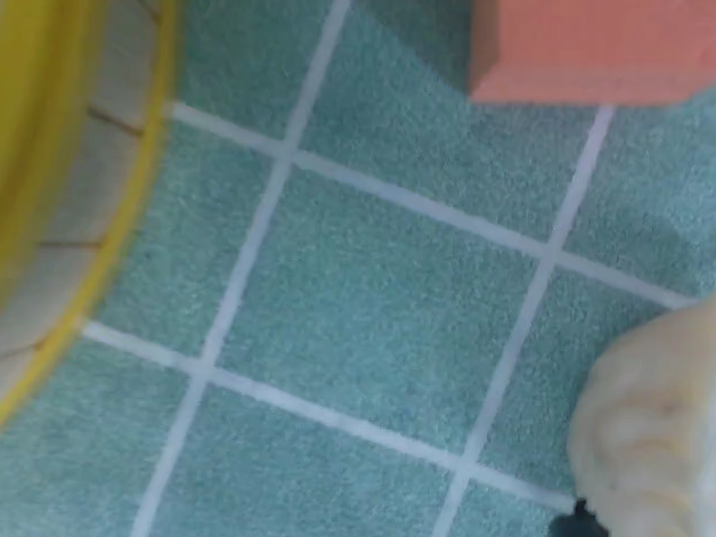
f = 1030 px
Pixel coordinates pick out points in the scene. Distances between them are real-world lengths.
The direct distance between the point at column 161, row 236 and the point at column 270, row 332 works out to 24mm.
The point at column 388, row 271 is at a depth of 176mm.
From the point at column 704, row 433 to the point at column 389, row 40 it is 84mm.
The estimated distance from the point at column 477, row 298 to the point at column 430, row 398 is 19mm.
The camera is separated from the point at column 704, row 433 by 167mm.
